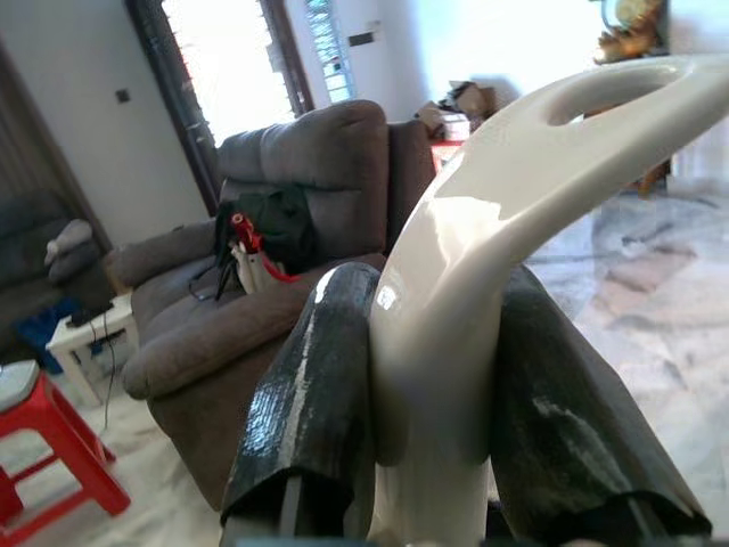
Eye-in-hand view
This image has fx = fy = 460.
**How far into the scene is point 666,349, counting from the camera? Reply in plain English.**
It's 123.1 centimeters away.

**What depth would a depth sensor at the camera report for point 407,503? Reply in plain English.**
Roughly 7.7 centimeters.

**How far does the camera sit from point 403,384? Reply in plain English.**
The depth is 6.4 centimeters.

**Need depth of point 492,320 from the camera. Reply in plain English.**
6.2 centimeters or so.

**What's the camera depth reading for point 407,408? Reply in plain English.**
It's about 6.6 centimeters away.

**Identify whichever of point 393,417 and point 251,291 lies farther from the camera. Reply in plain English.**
Point 251,291 is further.

